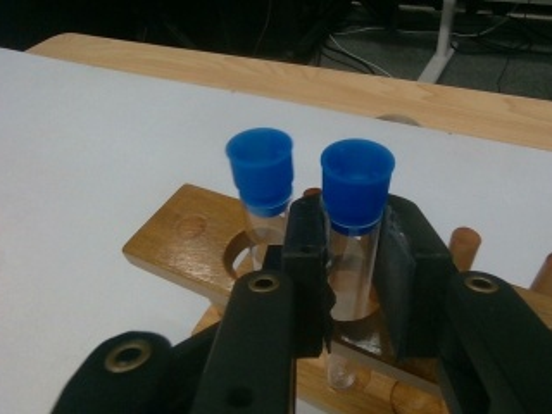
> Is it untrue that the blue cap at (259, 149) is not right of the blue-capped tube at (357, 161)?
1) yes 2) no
2
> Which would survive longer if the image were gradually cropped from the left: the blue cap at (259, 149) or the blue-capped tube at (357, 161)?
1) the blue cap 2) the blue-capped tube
2
